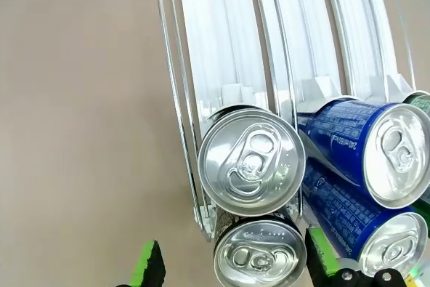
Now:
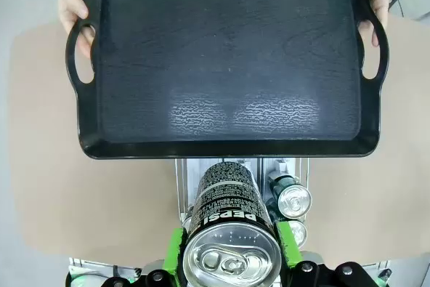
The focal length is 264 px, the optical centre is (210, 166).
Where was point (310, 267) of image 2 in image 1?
on the gripper
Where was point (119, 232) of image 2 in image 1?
[86, 256]
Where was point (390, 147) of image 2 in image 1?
out of view
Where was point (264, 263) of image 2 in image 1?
moved
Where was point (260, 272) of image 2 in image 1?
moved
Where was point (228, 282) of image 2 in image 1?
moved
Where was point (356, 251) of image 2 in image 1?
out of view
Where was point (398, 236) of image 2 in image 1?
out of view
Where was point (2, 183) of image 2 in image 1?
out of view
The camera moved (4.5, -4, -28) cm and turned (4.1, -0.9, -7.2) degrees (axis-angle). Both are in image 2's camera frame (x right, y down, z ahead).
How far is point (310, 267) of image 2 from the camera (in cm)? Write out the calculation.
Same point in image 1: it moves with the camera, so can't triangulate
Depth ≈ 10.0 cm
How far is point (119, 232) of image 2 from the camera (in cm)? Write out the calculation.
Same point in image 1: (86, 256)
Lens distortion: too large to triangulate
Depth ≈ 56.2 cm
